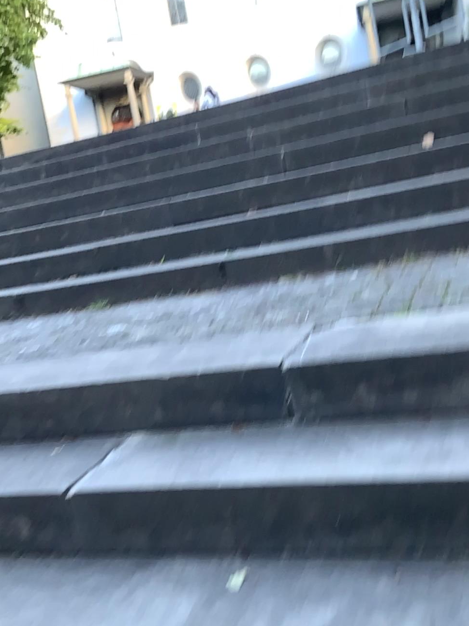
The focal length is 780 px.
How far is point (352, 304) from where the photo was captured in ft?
8.73

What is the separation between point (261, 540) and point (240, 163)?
3.34 m

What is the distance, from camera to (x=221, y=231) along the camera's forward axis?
381 cm

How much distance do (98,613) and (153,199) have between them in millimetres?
3250

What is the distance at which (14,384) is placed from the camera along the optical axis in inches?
87.2

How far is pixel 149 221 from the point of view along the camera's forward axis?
14.0 feet

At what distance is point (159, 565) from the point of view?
1.60 meters

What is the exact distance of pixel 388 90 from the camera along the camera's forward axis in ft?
15.6

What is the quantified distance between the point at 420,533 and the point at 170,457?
0.62 m

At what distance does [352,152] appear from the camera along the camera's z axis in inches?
164

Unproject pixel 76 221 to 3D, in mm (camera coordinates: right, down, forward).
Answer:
(-946, -548, 4582)

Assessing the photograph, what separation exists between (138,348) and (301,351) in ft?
2.42

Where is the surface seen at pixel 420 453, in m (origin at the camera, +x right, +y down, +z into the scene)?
(0.37, 0.27, 1.58)

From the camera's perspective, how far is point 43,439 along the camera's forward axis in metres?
2.06

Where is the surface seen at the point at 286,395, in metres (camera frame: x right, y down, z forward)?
(0.12, 0.19, 1.80)

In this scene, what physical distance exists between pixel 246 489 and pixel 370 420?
0.34 meters

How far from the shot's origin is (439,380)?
5.48 ft

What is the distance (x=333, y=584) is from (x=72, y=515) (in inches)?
22.4
